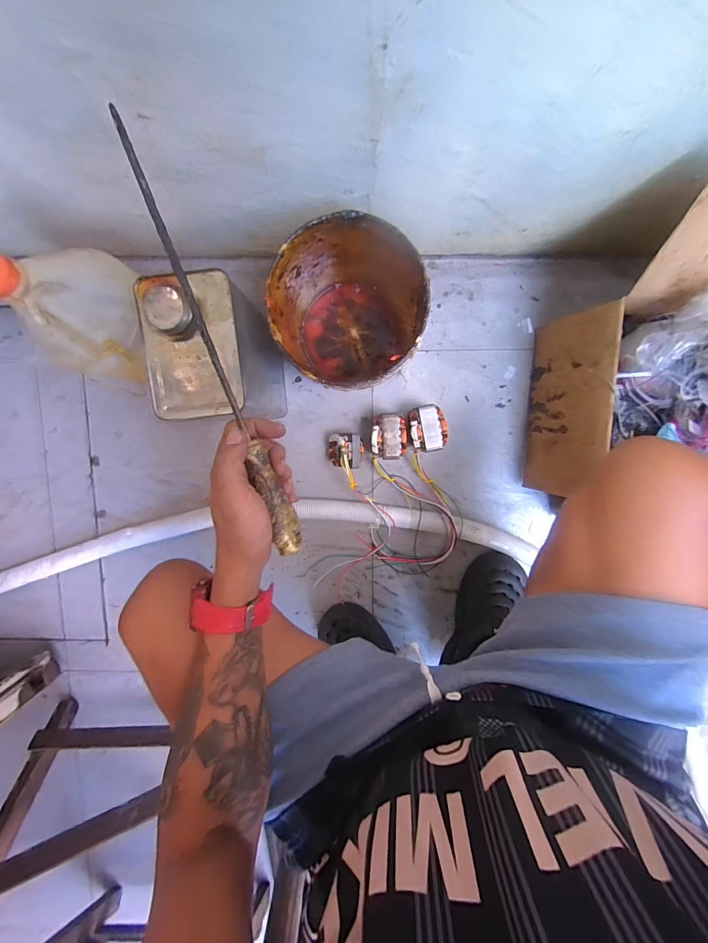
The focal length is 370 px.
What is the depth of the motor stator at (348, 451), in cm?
62.6
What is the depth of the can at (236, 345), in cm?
51.3
